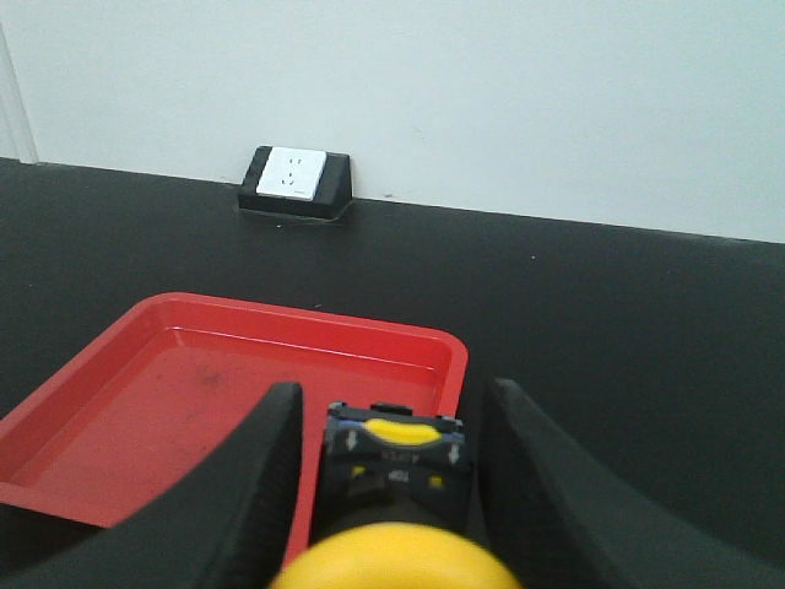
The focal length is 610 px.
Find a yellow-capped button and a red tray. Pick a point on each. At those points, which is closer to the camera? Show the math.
Yellow-capped button: at (407, 435), depth ≈ 11.2 cm
Red tray: at (129, 416), depth ≈ 51.0 cm
Comparison: 11.2 < 51.0
Closer to the camera: yellow-capped button
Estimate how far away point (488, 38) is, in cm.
78.4
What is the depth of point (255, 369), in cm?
56.6
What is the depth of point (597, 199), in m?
0.852
